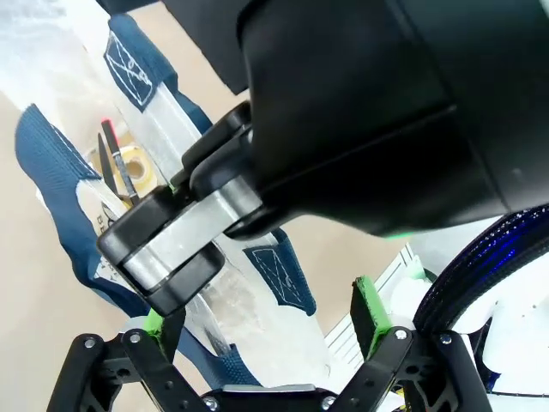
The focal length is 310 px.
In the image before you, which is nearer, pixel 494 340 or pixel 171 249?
pixel 171 249

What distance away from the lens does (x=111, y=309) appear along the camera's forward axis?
0.332 meters

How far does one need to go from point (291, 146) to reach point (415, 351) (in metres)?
0.082

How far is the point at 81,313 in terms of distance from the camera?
313mm

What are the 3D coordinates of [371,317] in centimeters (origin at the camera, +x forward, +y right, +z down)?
(10.9, 3.7, 4.0)

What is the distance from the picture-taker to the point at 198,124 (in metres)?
0.129

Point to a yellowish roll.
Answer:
[135,167]

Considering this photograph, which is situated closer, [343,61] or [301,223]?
[343,61]

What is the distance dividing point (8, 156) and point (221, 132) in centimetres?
36.2

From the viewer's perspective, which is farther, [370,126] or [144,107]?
[144,107]

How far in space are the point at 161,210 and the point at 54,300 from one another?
34.0 centimetres

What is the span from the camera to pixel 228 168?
7.2 cm

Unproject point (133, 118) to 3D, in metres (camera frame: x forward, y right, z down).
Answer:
(0.133, -0.067, -0.043)

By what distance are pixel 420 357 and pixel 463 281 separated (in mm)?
29

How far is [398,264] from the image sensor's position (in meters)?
0.741

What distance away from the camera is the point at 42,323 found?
0.285 m

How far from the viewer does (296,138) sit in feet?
0.194

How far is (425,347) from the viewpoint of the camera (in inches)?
3.65
